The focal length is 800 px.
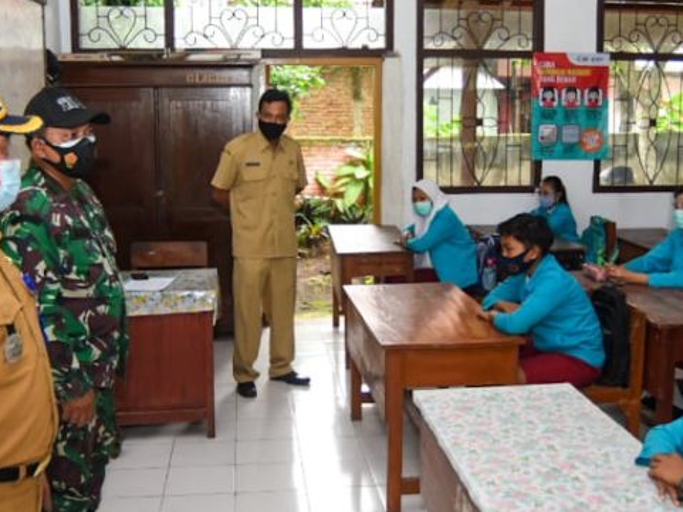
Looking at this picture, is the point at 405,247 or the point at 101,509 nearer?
the point at 101,509

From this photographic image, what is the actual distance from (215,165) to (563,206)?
2.86 metres

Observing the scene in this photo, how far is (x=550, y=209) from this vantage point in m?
6.50

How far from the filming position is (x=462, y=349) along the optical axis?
3192 mm

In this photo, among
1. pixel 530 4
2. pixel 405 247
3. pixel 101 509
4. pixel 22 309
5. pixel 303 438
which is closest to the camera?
pixel 22 309

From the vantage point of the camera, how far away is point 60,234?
2.59m

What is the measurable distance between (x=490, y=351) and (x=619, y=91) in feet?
14.2

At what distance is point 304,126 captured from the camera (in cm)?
1065

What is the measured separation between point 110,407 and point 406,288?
1713 mm

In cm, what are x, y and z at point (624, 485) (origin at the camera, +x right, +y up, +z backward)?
(67, -54, -189)

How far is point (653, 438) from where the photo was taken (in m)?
2.14

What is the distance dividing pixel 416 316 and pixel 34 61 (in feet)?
9.83

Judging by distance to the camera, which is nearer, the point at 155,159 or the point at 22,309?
the point at 22,309

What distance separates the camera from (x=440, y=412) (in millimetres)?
2388

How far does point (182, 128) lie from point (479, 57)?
8.50 ft

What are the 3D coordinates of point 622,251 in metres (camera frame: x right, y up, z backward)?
(2.32, 0.04, -6.58)

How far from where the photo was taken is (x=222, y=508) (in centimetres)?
341

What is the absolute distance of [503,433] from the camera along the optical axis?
2.21 metres

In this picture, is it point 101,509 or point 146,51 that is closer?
point 101,509

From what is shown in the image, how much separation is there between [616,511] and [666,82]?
5.84 meters

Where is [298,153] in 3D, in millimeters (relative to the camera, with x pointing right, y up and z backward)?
(-265, 641, -4977)

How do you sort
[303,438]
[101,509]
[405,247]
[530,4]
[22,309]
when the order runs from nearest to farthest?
[22,309] < [101,509] < [303,438] < [405,247] < [530,4]

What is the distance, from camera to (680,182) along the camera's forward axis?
6.94 meters
